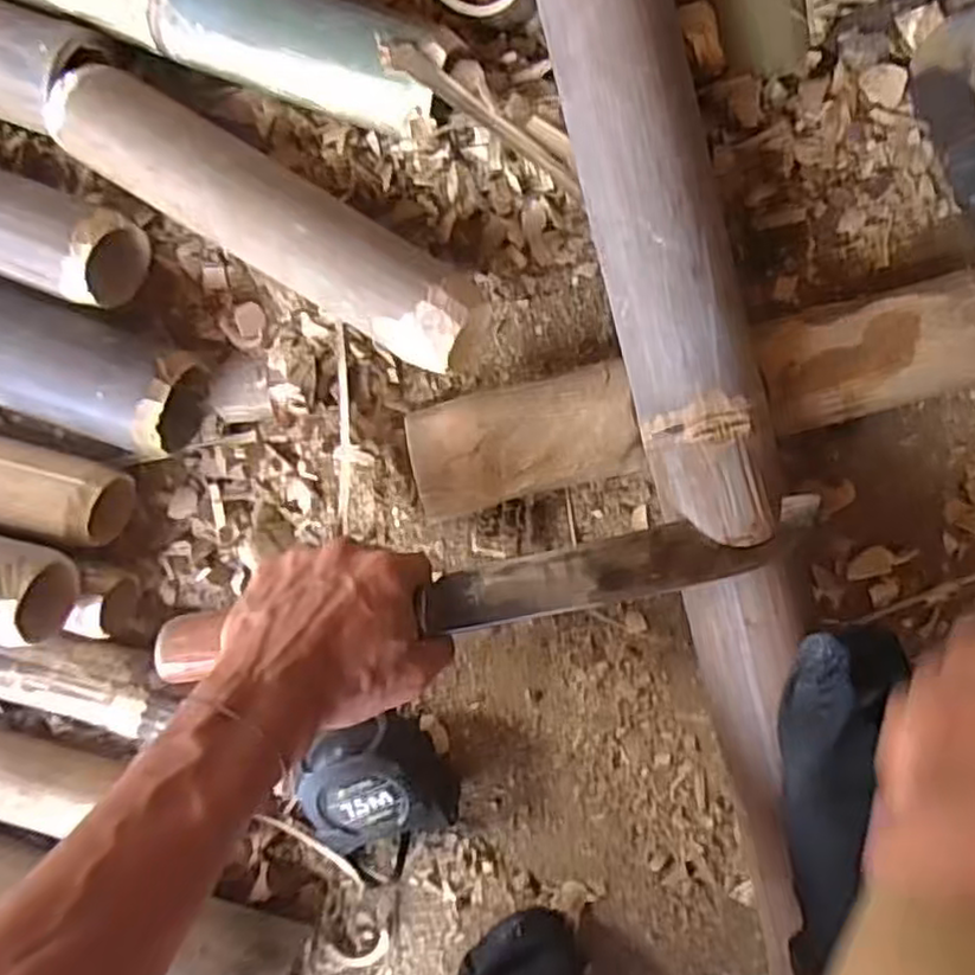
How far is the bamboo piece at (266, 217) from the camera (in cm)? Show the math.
Edges: (52, 87), (477, 345)
Actual span ≈ 30.1 cm
Span in the image = √((477 - 52)² + (345 - 87)²) = 497 px
Focal length ≈ 790 px
Depth = focal length · actual span / span in the image = 790 · 30.1 / 497 = 47.8 cm
